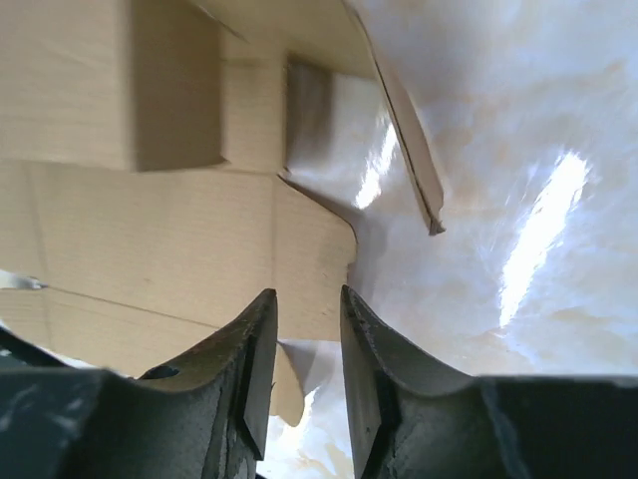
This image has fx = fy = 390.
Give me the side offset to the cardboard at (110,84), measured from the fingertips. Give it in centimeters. 5.0 cm to the left, roughly.
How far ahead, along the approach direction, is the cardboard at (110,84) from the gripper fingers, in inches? About 0.6 in.
